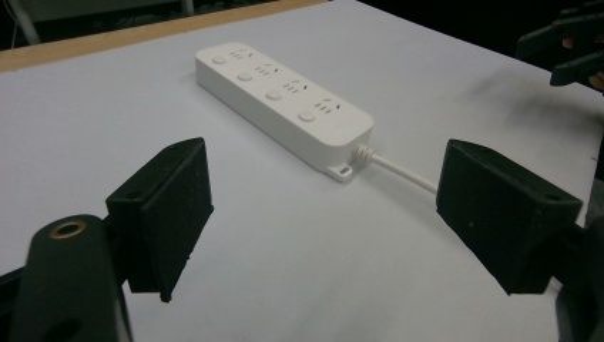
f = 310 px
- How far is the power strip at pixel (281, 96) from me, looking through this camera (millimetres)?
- 291 millimetres
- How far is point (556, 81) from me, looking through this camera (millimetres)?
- 315 millimetres
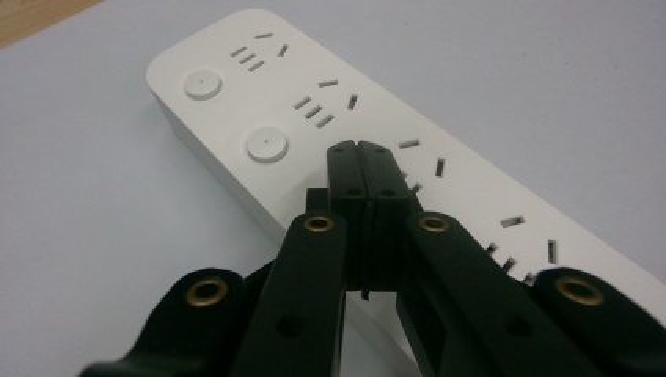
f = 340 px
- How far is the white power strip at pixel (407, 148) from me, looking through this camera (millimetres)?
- 123 millimetres
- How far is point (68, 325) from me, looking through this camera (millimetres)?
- 123 millimetres
